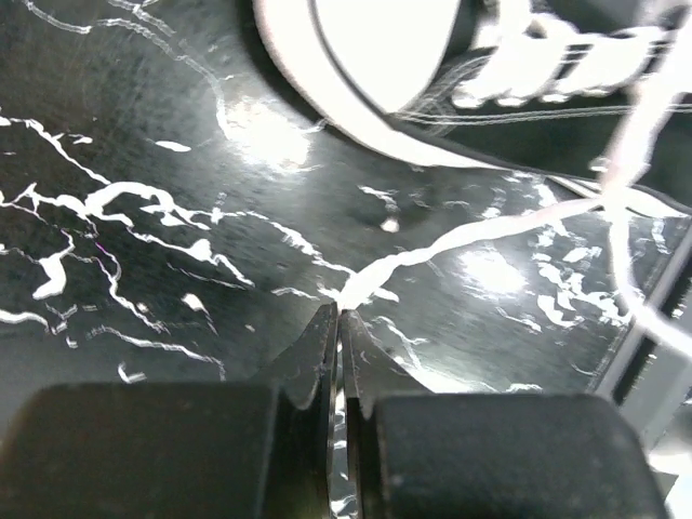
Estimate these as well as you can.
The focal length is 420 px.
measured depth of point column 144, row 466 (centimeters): 3.1
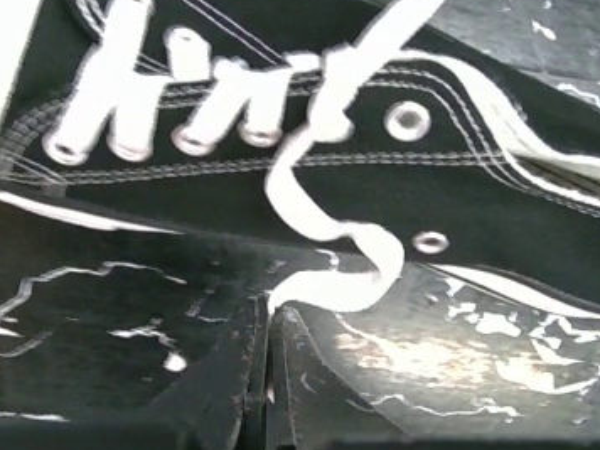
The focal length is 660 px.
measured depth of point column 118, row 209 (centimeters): 18.1
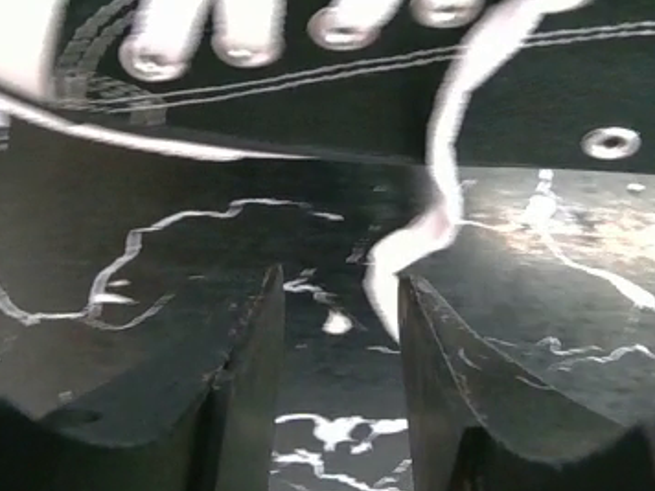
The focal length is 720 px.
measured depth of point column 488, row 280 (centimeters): 17.8
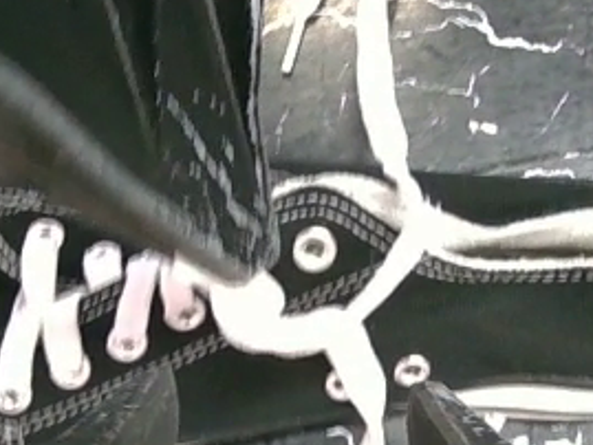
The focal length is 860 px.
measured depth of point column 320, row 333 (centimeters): 20.0
